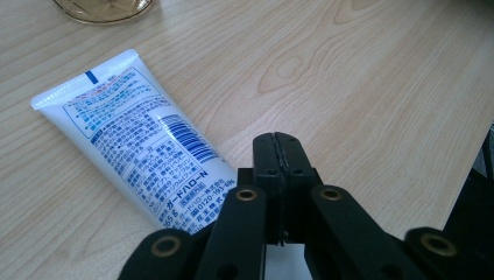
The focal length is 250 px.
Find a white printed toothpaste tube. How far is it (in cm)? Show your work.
Position in the image: (112, 109)
Opposite edges: (107, 176), (175, 106)
Span in pixels = sqrt((175 - 107)^2 + (176 - 106)^2) = 98 px
Real span ≈ 4.4 cm
Distance = focal length * real span / span in pixels = 250 * 4.4 / 98 = 11.2 cm
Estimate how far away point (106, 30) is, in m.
0.171
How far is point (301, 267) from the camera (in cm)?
11.3
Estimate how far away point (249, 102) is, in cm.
16.0
